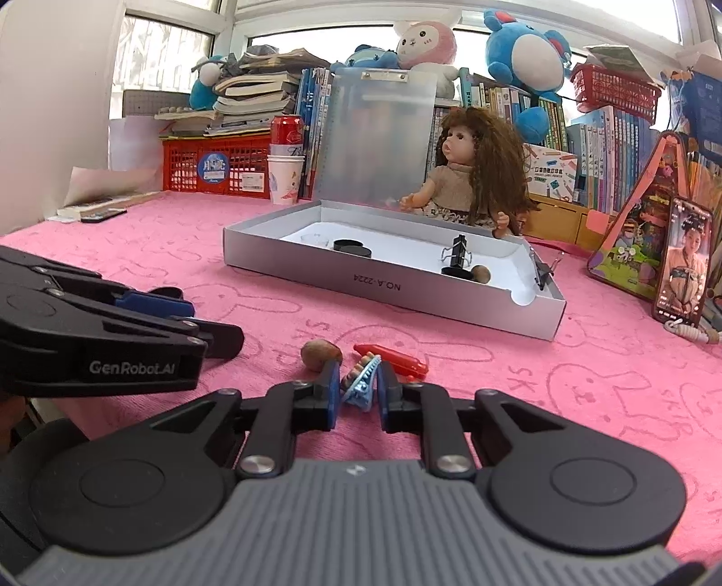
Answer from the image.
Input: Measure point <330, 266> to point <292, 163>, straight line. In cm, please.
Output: 43.5 cm.
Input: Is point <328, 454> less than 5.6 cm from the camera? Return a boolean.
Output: False
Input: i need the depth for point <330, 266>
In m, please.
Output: 0.269 m.
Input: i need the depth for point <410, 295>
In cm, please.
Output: 25.6 cm.
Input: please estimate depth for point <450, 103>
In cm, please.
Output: 57.8 cm.
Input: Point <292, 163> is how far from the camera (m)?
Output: 0.624 m.
